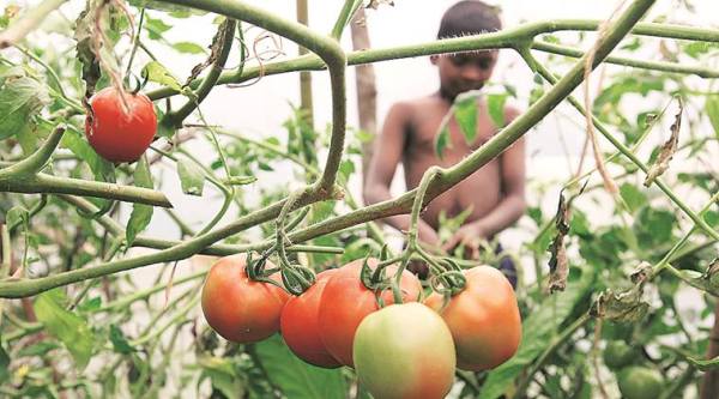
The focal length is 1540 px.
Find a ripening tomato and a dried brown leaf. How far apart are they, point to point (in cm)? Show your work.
Ripening tomato: pixel (354, 306), depth ≈ 104.2 cm
Dried brown leaf: pixel (666, 149), depth ≈ 111.2 cm
Offset across the image ≈ 25.0 cm
Depth offset = 111.2 - 104.2 = 7.0 cm
Distance = √(offset across the image² + depth offset²) = √(25.0² + 7.0²) = 26.0 cm
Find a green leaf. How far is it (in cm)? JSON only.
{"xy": [139, 209], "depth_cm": 123.0}
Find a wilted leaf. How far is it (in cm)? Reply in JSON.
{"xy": [560, 249], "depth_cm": 111.4}
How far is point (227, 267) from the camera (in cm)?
118.1
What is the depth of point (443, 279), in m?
1.046
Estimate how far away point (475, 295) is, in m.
1.036
